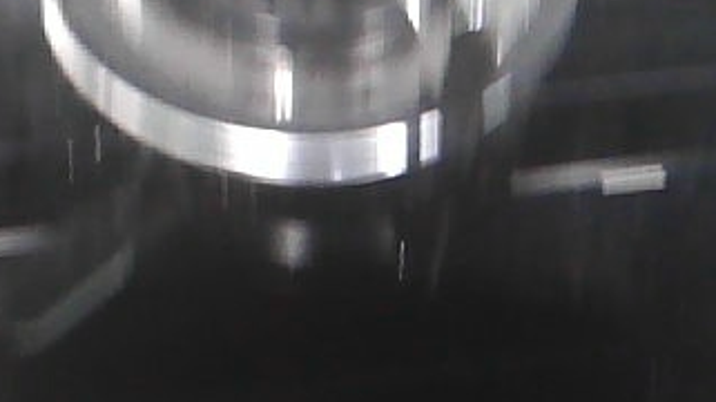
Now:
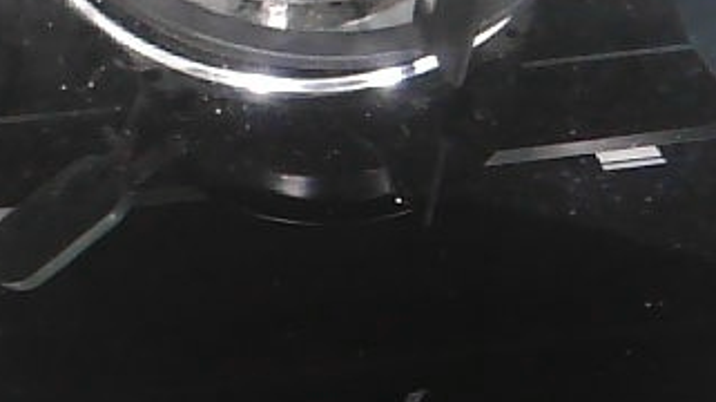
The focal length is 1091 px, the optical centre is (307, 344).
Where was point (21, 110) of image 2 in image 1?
[28, 161]
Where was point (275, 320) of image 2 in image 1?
[282, 376]
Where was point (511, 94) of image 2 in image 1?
[517, 144]
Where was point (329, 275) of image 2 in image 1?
[335, 330]
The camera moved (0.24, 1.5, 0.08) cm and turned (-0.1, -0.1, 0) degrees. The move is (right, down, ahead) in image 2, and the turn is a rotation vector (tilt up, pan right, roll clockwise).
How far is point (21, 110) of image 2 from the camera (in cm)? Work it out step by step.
In image 1: (28, 161)
Lens distortion: small
With the camera's turn undone = (28, 161) rotated by (0.1, 0.1, 0) degrees = (30, 159)
Shift in y = 159 - 110 = 49 px
Pixels from centre = 159 - 344 = -185 px
Depth = (focal length × move down - pixels from centre × move ahead) / shift = (1091 × 1.5 - (-185) × 0.08) / 49 = (1636.5 - (-14.8)) / 49 = 1651.3 / 49 = 33.7 cm
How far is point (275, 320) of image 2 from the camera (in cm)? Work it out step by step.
In image 1: (282, 376)
Lens distortion: small
With the camera's turn undone = (282, 376) rotated by (0.1, 0.1, 0) degrees = (284, 374)
Shift in y = 374 - 320 = 54 px
Pixels from centre = 374 - 344 = 30 px
Depth = (focal length × move down - pixels from centre × move ahead) / shift = (1091 × 1.5 - 30 × 0.08) / 54 = (1636.5 - 2.4) / 54 = 1634.1 / 54 = 30.3 cm
